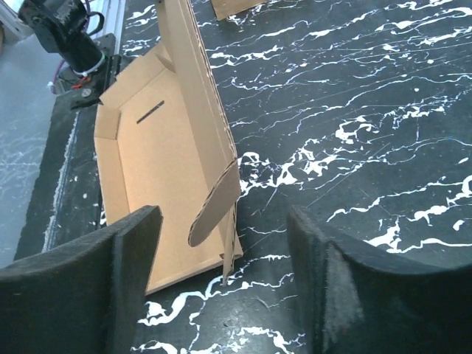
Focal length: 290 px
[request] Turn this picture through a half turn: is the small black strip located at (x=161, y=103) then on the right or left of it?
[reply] Right.
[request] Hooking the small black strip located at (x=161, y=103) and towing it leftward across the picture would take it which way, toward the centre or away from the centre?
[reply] Away from the centre.
